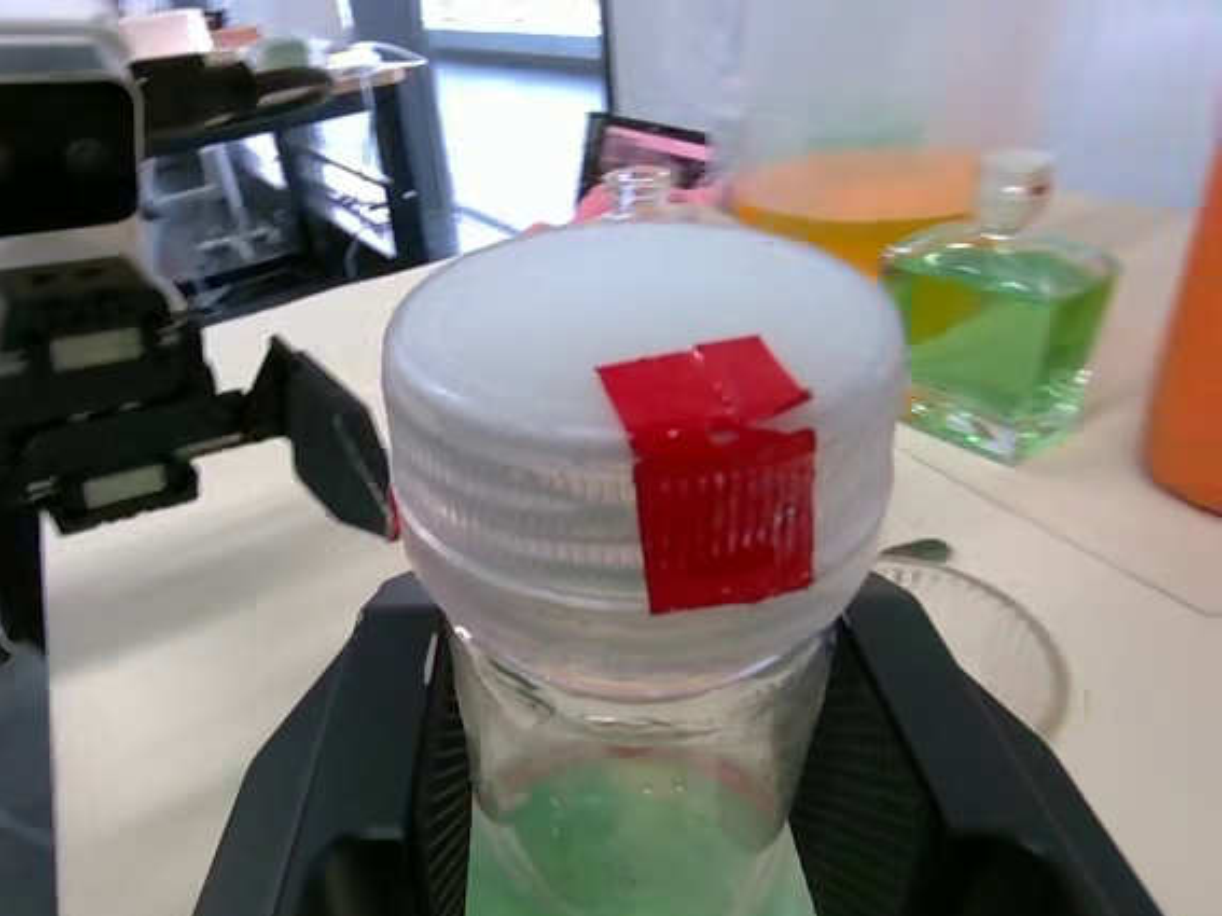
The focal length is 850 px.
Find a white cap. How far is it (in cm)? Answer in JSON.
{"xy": [516, 494], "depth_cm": 5.6}
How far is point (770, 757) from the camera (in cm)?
7.3
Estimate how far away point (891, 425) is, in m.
0.060
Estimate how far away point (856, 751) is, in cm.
6.7
